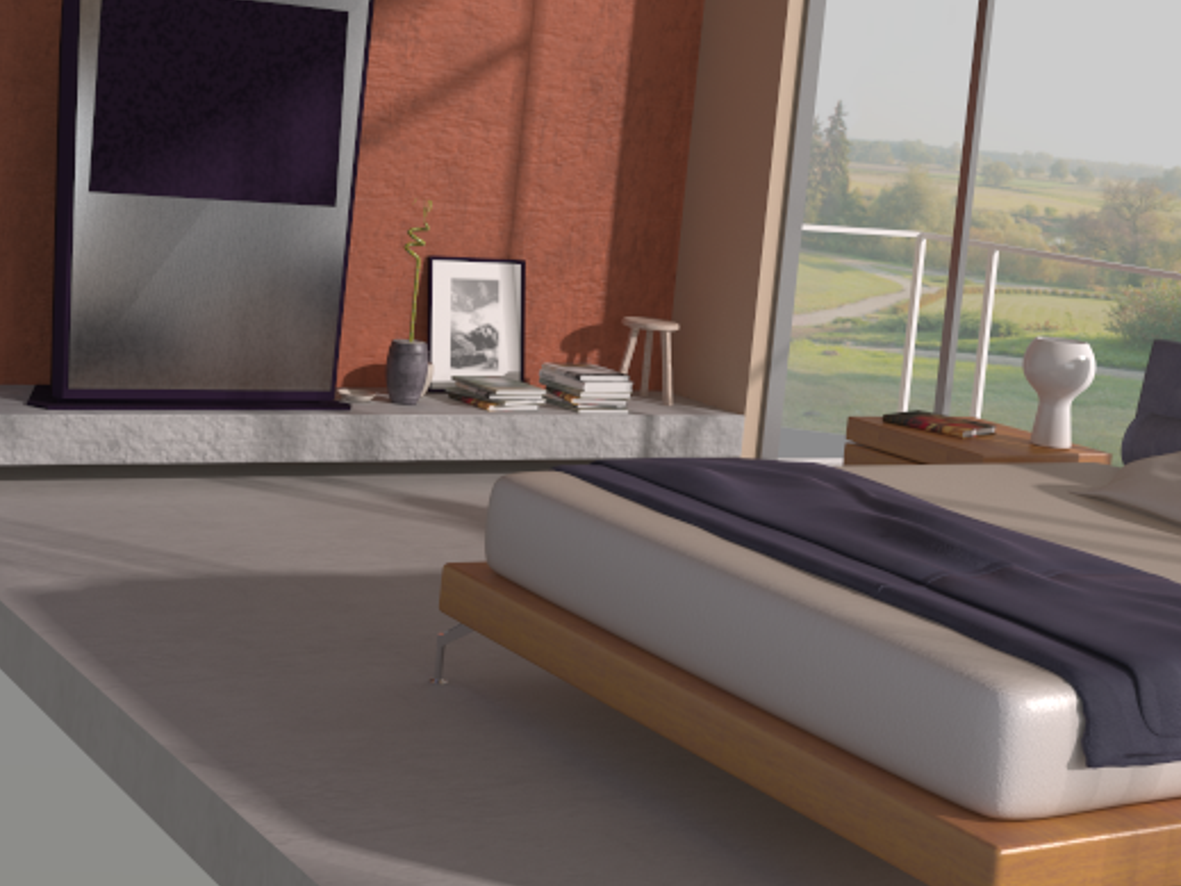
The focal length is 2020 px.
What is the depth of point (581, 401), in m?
8.25
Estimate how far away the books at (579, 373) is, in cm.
825.6
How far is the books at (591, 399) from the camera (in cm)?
823.7
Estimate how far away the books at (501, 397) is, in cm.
808.3
